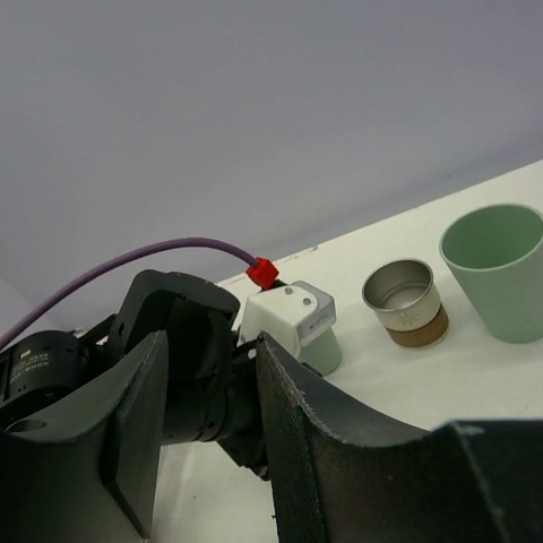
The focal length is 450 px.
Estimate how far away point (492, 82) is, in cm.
57.9
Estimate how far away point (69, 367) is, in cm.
26.3
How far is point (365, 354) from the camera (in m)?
0.55
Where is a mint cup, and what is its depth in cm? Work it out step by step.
Pixel: (494, 249)
Opposite edges: (491, 206), (502, 340)
Span in pixels = sqrt((502 - 491)^2 + (340 - 206)^2) = 134 px
Actual span ≈ 14.0 cm
Distance = focal length * actual span / span in pixels = 450 * 14.0 / 134 = 47.0 cm
